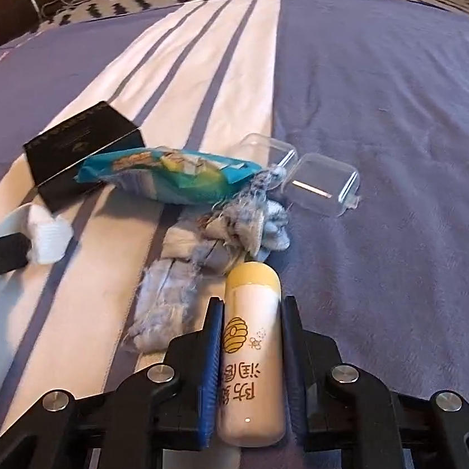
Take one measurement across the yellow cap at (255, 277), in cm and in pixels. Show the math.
True size ≈ 1.9 cm
Edges: (227, 275), (278, 279)
Size in pixels = sqrt((278 - 227)^2 + (279 - 275)^2) = 51 px
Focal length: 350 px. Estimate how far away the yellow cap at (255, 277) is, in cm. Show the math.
Depth = focal length * true size / size in pixels = 350 * 1.9 / 51 = 13.0 cm
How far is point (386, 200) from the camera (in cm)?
16.2
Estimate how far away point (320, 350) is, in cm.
8.7
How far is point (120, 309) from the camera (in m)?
0.133
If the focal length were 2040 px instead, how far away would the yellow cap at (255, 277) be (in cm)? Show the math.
Depth = focal length * true size / size in pixels = 2040 * 1.9 / 51 = 76.0 cm
